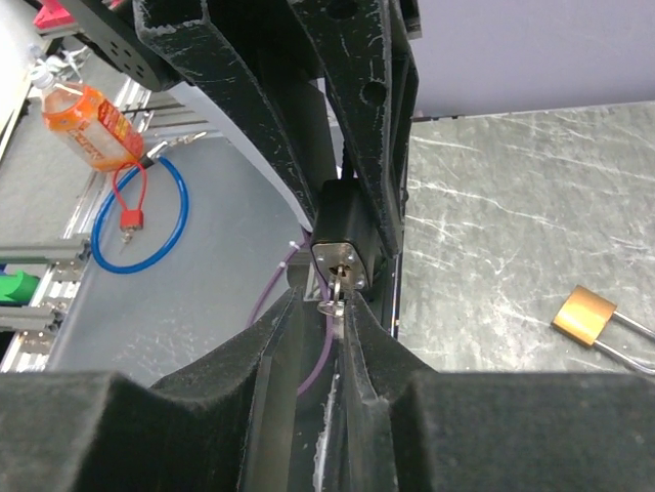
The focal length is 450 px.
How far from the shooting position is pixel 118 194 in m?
0.774

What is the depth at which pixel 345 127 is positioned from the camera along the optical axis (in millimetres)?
145

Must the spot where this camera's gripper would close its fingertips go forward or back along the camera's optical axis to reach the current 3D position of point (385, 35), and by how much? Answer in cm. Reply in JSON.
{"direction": "back", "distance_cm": 3.5}

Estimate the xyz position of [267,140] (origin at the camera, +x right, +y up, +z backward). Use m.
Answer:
(-0.021, 0.036, -0.153)

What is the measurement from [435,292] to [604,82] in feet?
1.293

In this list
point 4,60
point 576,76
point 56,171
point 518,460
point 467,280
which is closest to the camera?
point 518,460

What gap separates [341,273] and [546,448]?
13.2 centimetres

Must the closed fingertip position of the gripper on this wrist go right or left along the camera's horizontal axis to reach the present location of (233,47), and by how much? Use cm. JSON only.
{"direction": "left", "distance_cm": 2.3}

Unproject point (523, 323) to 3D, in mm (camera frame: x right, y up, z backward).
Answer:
(225, -89, -504)

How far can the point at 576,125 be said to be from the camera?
0.613 meters

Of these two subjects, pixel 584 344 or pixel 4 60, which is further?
pixel 4 60

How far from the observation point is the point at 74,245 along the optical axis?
0.726 m

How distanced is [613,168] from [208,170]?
0.608 m

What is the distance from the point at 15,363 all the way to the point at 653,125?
3.194 ft

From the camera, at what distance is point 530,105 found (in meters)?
0.664

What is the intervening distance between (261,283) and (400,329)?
20.4 cm

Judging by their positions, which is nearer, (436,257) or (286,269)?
(436,257)

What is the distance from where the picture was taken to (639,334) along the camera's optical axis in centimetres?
46.5

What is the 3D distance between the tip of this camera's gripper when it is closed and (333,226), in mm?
26

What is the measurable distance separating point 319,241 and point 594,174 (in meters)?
0.552

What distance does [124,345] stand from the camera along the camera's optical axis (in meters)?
0.632

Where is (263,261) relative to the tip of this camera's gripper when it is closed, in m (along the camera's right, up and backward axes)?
(-0.089, -0.004, -0.487)

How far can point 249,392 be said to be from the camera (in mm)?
69

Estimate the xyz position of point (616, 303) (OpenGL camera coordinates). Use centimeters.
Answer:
(32.4, -6.5, -48.7)

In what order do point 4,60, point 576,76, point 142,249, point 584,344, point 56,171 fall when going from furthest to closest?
1. point 4,60
2. point 56,171
3. point 142,249
4. point 576,76
5. point 584,344

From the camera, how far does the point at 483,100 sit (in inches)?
26.52

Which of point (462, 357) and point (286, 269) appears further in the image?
point (286, 269)
